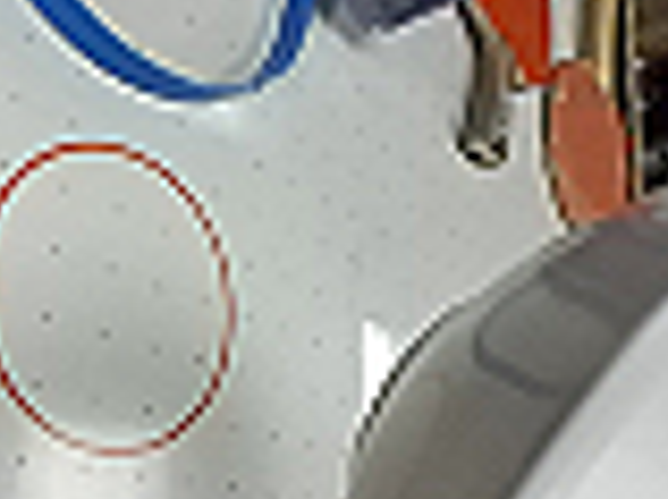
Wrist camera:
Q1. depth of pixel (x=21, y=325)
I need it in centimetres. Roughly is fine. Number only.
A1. 26

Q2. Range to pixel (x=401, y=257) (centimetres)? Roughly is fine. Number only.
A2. 46

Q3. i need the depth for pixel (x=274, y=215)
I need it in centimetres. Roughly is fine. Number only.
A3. 38

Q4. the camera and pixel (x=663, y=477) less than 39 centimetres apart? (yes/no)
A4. Yes.

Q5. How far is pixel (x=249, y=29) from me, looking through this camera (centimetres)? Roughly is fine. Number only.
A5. 38

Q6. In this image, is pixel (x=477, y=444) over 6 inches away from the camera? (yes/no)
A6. No.

